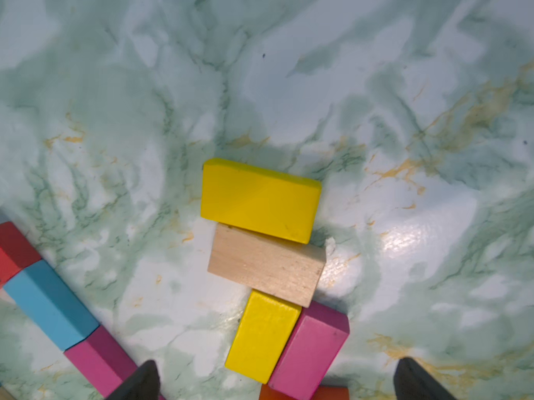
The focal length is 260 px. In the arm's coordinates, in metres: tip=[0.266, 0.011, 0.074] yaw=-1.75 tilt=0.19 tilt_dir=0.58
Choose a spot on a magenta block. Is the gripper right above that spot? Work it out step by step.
Magenta block: at (319, 335)
Going straight down, the gripper lands at: (283, 294)
Error right in the image ≈ 0.020 m
Error up in the image ≈ -0.023 m
Image right, in the arm's axes = (cos(yaw), sin(yaw)) = (cos(-1.75), sin(-1.75)) = (-0.178, -0.984)
Image up, in the arm's axes = (-sin(yaw), cos(yaw)) = (0.984, -0.178)
Move = error right × image right + error up × image up = 0.020 × (-0.178, -0.984) + (-0.023) × (0.984, -0.178) = (-0.026, -0.016) m
Goal = tip + move = (0.266, 0.011) + (-0.026, -0.016) = (0.240, -0.005) m
Length of the move = √((-0.026)² + (-0.016)²) = 0.031 m
Lined up (within 0.02 m)? 0.031 ≥ 0.02, so no
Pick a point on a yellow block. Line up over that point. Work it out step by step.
Yellow block: at (252, 198)
Going straight down, the gripper lands at: (283, 294)
Error right in the image ≈ -0.017 m
Error up in the image ≈ 0.051 m
Image right, in the arm's axes = (cos(yaw), sin(yaw)) = (cos(-1.75), sin(-1.75)) = (-0.178, -0.984)
Image up, in the arm's axes = (-sin(yaw), cos(yaw)) = (0.984, -0.178)
Move = error right × image right + error up × image up = -0.017 × (-0.178, -0.984) + 0.051 × (0.984, -0.178) = (0.053, 0.008) m
Goal = tip + move = (0.266, 0.011) + (0.053, 0.008) = (0.319, 0.019) m
Length of the move = √(0.053² + 0.008²) = 0.054 m
Lined up to begin with (within 0.02 m)? 0.054 ≥ 0.02, so no
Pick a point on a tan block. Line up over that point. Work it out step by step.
Tan block: at (275, 264)
Going straight down, the gripper lands at: (283, 294)
Error right in the image ≈ -0.005 m
Error up in the image ≈ 0.017 m
Image right, in the arm's axes = (cos(yaw), sin(yaw)) = (cos(-1.75), sin(-1.75)) = (-0.178, -0.984)
Image up, in the arm's axes = (-sin(yaw), cos(yaw)) = (0.984, -0.178)
Move = error right × image right + error up × image up = -0.005 × (-0.178, -0.984) + 0.017 × (0.984, -0.178) = (0.018, 0.002) m
Goal = tip + move = (0.266, 0.011) + (0.018, 0.002) = (0.284, 0.013) m
Length of the move = √(0.018² + 0.002²) = 0.018 m
Lined up to begin with (within 0.02 m)? 0.018 < 0.02, so yes
